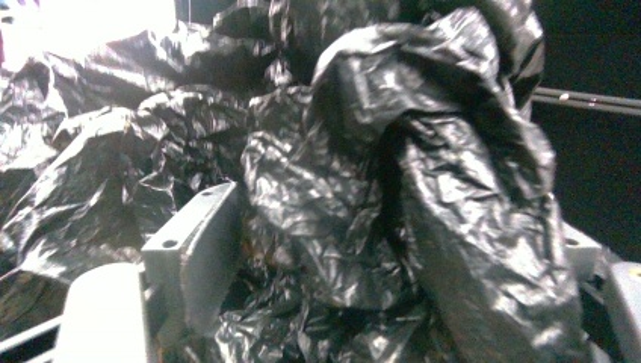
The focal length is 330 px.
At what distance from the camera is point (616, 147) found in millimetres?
965

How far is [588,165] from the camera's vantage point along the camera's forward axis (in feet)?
3.268

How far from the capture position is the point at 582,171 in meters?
1.006

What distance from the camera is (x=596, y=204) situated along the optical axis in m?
1.012

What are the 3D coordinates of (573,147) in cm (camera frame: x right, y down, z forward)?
(77.7, -10.6, 100.0)

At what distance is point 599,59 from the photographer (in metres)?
0.934

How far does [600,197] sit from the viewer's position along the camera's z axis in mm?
1004

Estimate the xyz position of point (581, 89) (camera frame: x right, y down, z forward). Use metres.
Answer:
(0.779, -0.275, 0.973)

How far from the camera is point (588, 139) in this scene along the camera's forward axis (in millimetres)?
982

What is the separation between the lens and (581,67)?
3.143 feet

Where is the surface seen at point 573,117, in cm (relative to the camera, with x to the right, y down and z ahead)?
(76.5, -19.5, 98.4)

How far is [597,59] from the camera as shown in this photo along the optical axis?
36.81 inches
